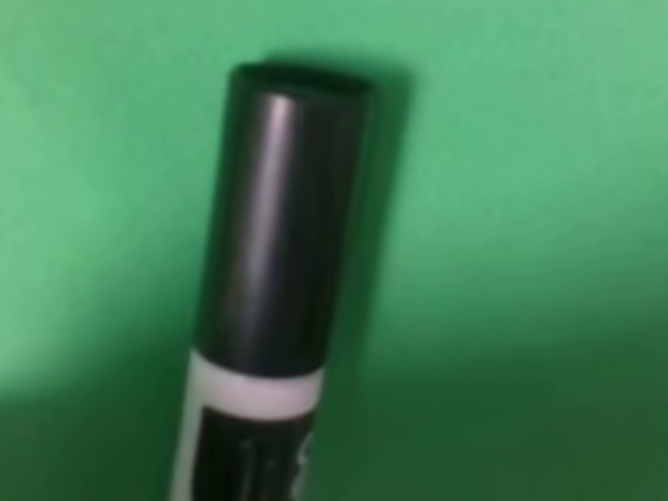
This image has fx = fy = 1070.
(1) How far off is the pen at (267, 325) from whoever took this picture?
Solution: about 113 mm
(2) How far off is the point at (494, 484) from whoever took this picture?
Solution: about 137 mm
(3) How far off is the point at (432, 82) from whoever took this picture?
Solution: about 120 mm
